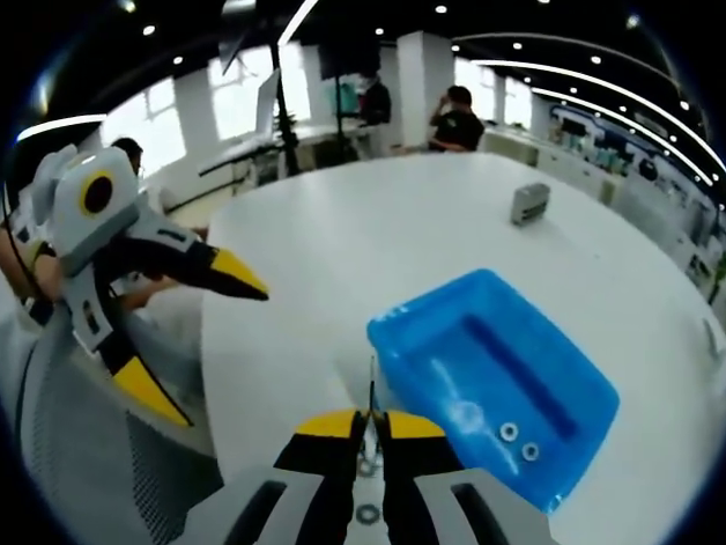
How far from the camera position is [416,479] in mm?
47

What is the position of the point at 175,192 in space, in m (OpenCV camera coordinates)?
(-3.071, -1.372, 3.020)

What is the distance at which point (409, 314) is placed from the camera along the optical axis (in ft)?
0.553

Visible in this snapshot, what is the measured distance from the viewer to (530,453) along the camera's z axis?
4.33 inches

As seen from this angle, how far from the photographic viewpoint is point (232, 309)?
0.253 meters

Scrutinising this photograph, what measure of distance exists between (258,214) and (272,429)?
0.414m

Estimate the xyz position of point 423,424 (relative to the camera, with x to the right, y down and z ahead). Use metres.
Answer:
(0.024, 0.061, 0.084)

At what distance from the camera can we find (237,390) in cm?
17.5

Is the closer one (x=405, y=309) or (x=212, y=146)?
(x=405, y=309)

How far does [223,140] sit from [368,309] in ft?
13.327

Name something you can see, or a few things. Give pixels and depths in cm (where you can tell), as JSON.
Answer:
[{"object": "tweezers", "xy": [372, 395]}, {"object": "blue container", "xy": [549, 376], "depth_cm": 14.2}]

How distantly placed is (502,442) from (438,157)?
33.04 inches

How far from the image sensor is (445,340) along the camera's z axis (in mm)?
201

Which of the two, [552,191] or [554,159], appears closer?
[552,191]

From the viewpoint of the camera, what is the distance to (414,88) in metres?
3.043

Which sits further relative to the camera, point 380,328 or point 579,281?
point 579,281

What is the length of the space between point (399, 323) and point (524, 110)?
6344 mm

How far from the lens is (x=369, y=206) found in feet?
1.436
